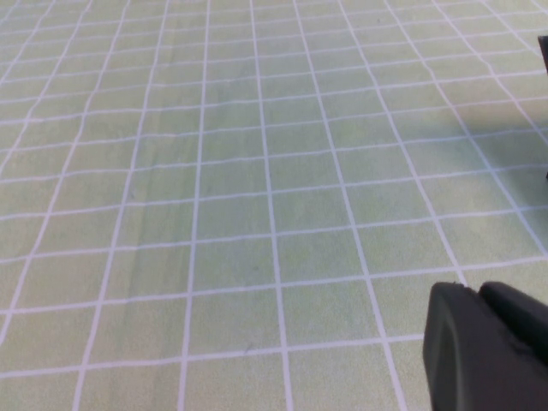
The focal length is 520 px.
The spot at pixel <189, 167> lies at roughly 14.8 in from the camera.
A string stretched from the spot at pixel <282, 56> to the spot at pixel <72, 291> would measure 12.3 in.
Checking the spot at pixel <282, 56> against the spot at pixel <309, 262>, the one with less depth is the spot at pixel <309, 262>.
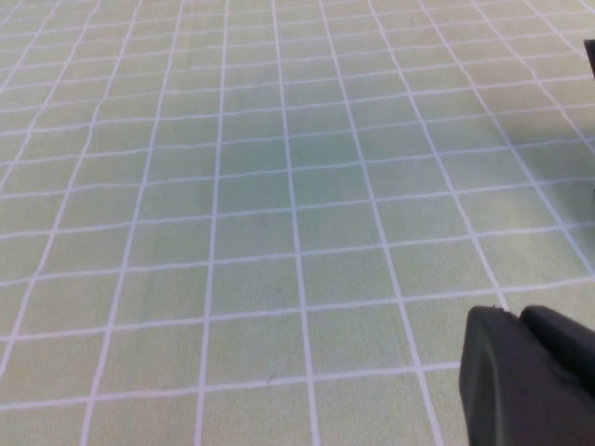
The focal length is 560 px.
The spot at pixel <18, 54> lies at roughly 21.9 in from the camera.
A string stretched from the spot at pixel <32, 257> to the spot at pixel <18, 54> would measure 12.6 in.
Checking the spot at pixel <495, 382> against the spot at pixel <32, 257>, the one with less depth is the spot at pixel <495, 382>.
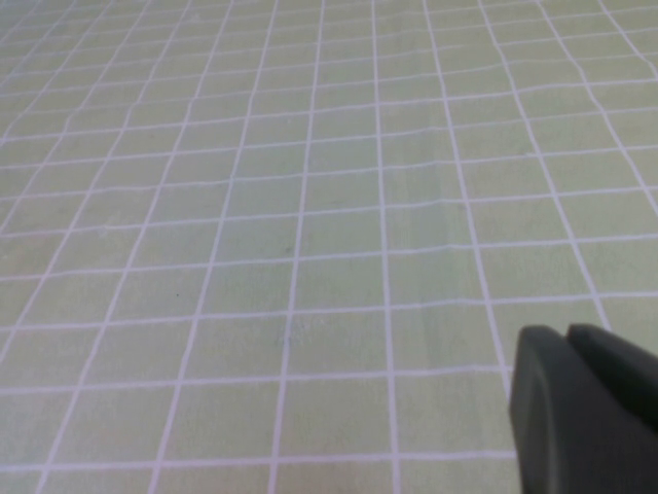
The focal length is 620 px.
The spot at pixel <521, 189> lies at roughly 15.4 in from the camera.
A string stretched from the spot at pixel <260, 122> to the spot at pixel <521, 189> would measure 8.3 in.
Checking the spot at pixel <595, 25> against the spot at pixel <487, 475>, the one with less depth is the spot at pixel <487, 475>.
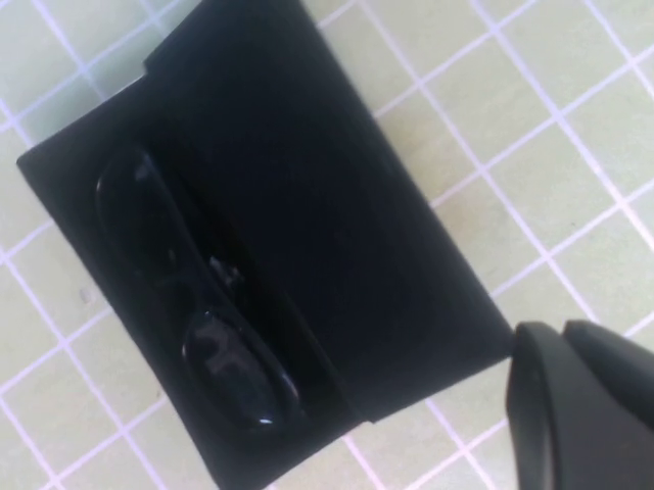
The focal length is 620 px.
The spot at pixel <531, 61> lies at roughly 10.9 in from the camera.
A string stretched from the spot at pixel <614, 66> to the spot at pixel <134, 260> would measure 8.8 in.
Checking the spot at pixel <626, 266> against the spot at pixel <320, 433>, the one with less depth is the spot at pixel <320, 433>.
